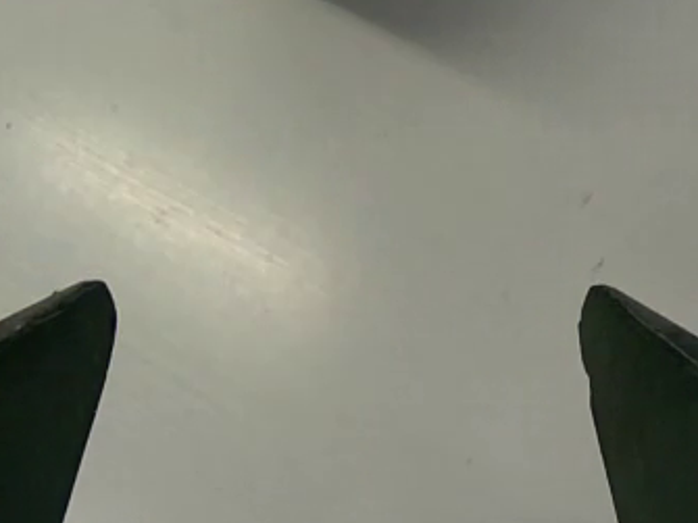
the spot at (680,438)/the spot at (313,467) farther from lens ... the spot at (313,467)
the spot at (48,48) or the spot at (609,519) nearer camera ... the spot at (609,519)
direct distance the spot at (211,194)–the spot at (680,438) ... 15.0 in
